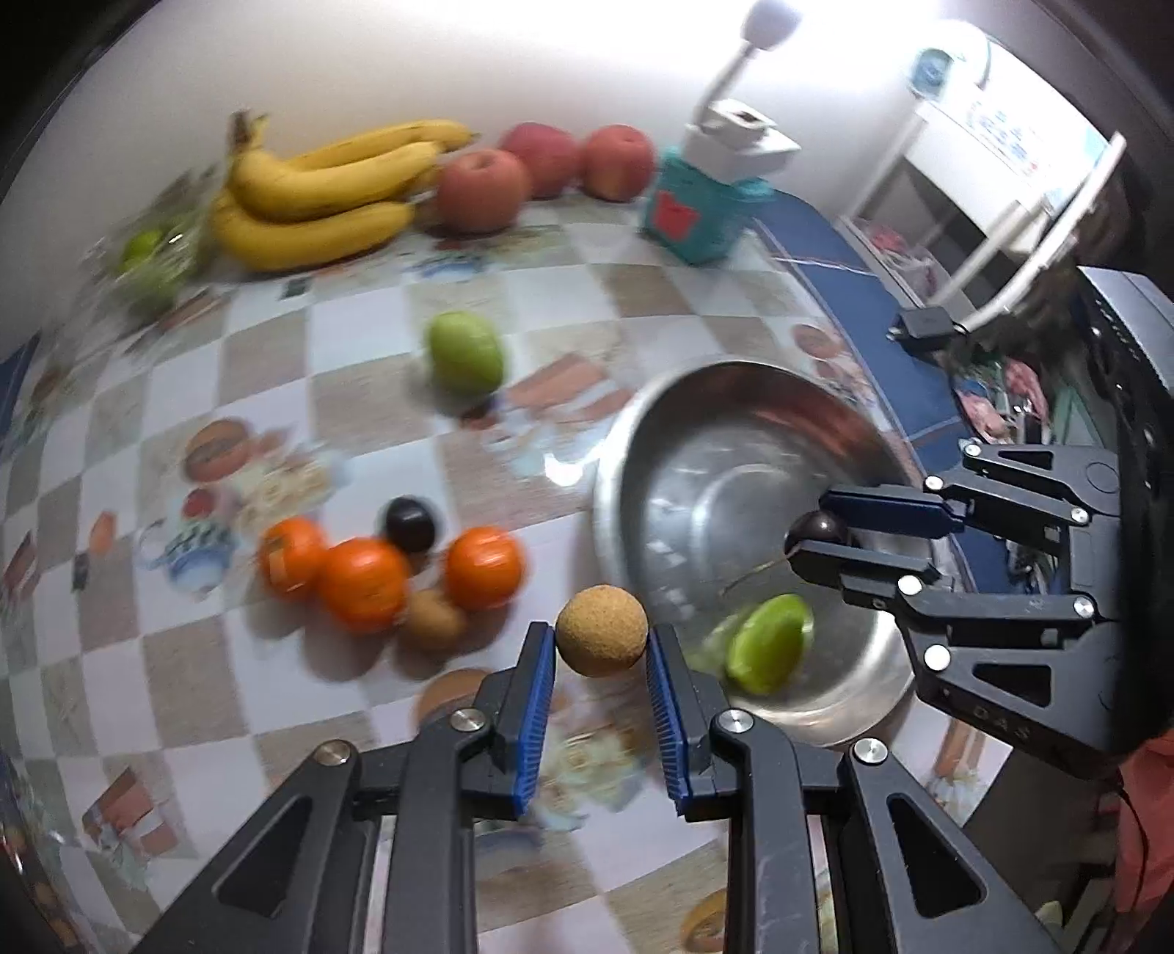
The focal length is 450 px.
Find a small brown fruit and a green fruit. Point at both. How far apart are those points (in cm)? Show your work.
Small brown fruit: pixel (601, 630), depth ≈ 11.4 cm
Green fruit: pixel (772, 641), depth ≈ 19.6 cm
Difference in the image plane ≈ 8.7 cm
Depth difference = 19.6 − 11.4 = 8.2 cm
Straight-line distance = √(difference in the image plane² + depth difference²) = √(8.7² + 8.2²) = 12.0 cm
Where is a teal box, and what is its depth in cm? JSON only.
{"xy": [698, 216], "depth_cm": 29.4}
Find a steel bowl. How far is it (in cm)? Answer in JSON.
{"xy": [711, 461], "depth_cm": 26.3}
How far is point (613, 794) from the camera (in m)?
0.18
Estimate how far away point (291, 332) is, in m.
0.22
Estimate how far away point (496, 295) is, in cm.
27.0
